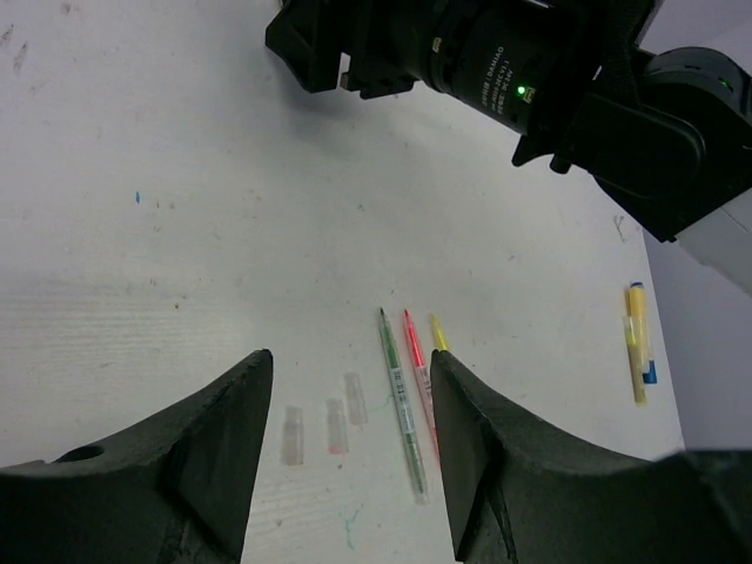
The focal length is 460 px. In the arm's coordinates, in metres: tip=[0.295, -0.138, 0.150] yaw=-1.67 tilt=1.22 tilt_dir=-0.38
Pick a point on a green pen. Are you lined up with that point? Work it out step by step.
Green pen: pixel (388, 340)
Spot straight below the gripper: (211, 385)
Gap right in the image ≈ 0.126 m
Gap up in the image ≈ 0.040 m
Image right, in the arm's axes = (cos(yaw), sin(yaw)) = (cos(-1.67), sin(-1.67)) = (-0.099, -0.995)
Image up, in the arm's axes = (-sin(yaw), cos(yaw)) = (0.995, -0.099)
Move = gap right × image right + gap up × image up = 0.126 × (-0.099, -0.995) + 0.040 × (0.995, -0.099) = (0.027, -0.129) m
Goal = tip + move = (0.295, -0.138) + (0.027, -0.129) = (0.322, -0.267) m
Length of the move = √(0.027² + (-0.129)²) = 0.132 m
Lined up (within 0.02 m)? 0.132 ≥ 0.02, so no
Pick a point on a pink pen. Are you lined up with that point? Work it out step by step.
Pink pen: pixel (414, 343)
Spot straight below the gripper: (211, 385)
Gap right in the image ≈ 0.151 m
Gap up in the image ≈ 0.039 m
Image right, in the arm's axes = (cos(yaw), sin(yaw)) = (cos(-1.67), sin(-1.67)) = (-0.099, -0.995)
Image up, in the arm's axes = (-sin(yaw), cos(yaw)) = (0.995, -0.099)
Move = gap right × image right + gap up × image up = 0.151 × (-0.099, -0.995) + 0.039 × (0.995, -0.099) = (0.024, -0.154) m
Goal = tip + move = (0.295, -0.138) + (0.024, -0.154) = (0.319, -0.292) m
Length of the move = √(0.024² + (-0.154)²) = 0.156 m
Lined up (within 0.02 m)? 0.156 ≥ 0.02, so no
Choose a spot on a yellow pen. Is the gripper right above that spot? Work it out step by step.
Yellow pen: pixel (440, 340)
Spot straight below the gripper: (211, 385)
Gap right in the image ≈ 0.182 m
Gap up in the image ≈ 0.046 m
Image right, in the arm's axes = (cos(yaw), sin(yaw)) = (cos(-1.67), sin(-1.67)) = (-0.099, -0.995)
Image up, in the arm's axes = (-sin(yaw), cos(yaw)) = (0.995, -0.099)
Move = gap right × image right + gap up × image up = 0.182 × (-0.099, -0.995) + 0.046 × (0.995, -0.099) = (0.028, -0.186) m
Goal = tip + move = (0.295, -0.138) + (0.028, -0.186) = (0.323, -0.324) m
Length of the move = √(0.028² + (-0.186)²) = 0.188 m
Lined up (within 0.02 m)? 0.188 ≥ 0.02, so no
